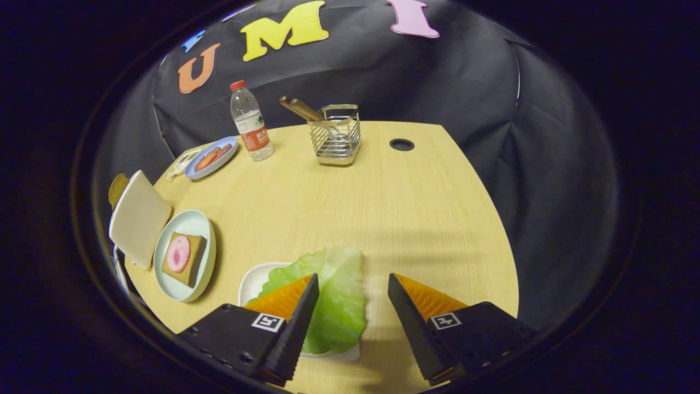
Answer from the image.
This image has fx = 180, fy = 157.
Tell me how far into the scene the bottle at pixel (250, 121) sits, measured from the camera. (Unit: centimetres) The depth is 29.0 cm.
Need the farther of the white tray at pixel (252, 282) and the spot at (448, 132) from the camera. The spot at (448, 132) is more distant.
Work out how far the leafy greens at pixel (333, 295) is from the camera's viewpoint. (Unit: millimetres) Around 146 mm.
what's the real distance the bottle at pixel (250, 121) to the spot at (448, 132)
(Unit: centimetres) approx 68.1 cm
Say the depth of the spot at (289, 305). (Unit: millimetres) Roughly 85 mm from the viewpoint.
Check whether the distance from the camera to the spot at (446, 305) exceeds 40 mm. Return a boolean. True
